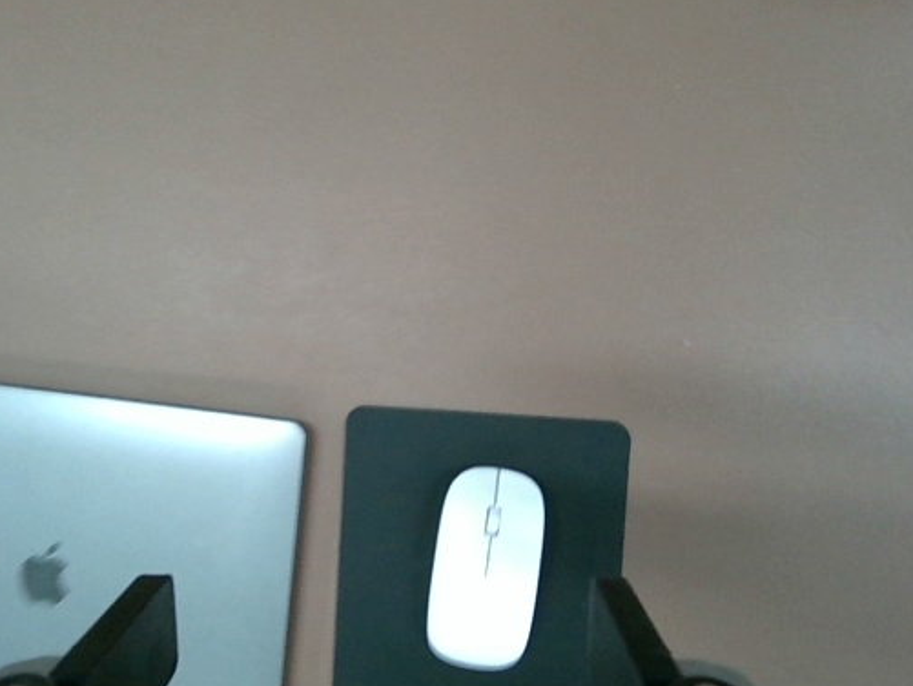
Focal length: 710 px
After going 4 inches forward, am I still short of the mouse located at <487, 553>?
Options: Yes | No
Yes
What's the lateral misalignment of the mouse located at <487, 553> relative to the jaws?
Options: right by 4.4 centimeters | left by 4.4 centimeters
right by 4.4 centimeters
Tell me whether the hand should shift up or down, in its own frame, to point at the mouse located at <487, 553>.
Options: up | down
down
